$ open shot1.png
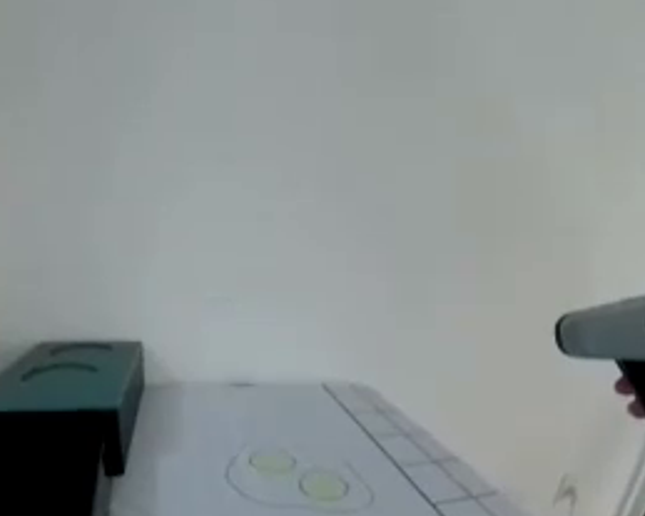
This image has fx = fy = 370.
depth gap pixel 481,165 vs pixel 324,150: 10 centimetres
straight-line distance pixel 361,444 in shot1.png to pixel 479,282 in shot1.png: 43 centimetres
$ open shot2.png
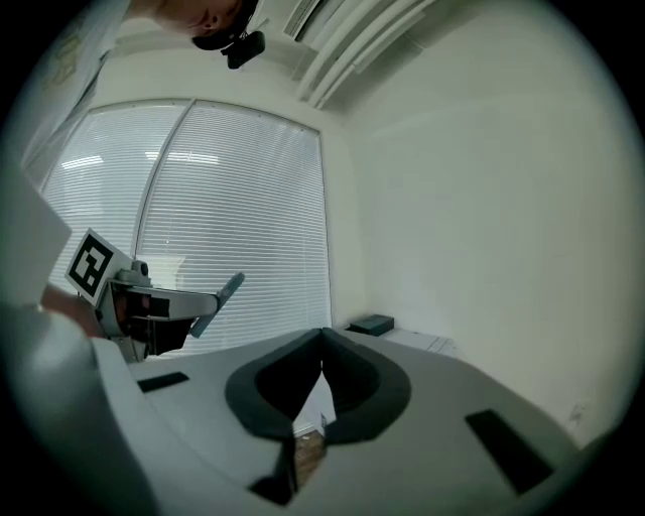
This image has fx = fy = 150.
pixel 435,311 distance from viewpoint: 70 centimetres
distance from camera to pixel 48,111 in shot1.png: 48 centimetres
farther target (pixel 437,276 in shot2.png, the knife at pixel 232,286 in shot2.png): pixel 437,276 in shot2.png
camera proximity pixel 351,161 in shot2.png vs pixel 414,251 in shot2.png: pixel 414,251 in shot2.png
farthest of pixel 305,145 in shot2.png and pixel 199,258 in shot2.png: pixel 305,145 in shot2.png
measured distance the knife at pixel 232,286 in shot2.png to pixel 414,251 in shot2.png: 95 centimetres
